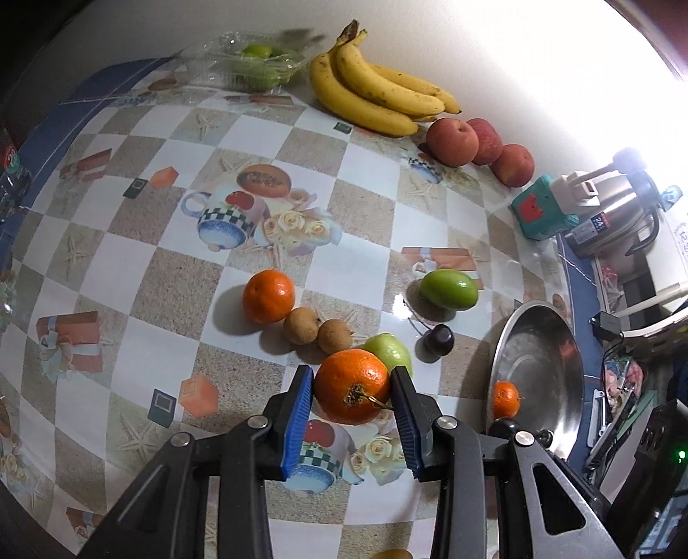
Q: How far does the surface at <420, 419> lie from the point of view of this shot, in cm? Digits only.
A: 7.6
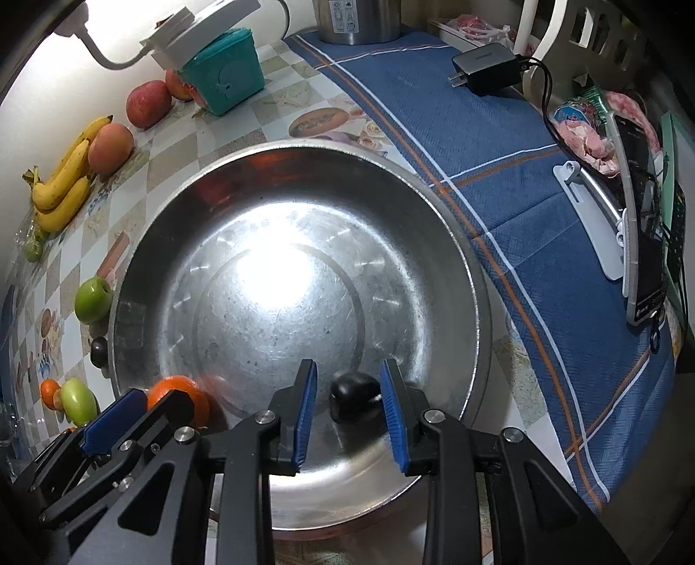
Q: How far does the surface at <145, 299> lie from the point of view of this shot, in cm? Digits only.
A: 15.3
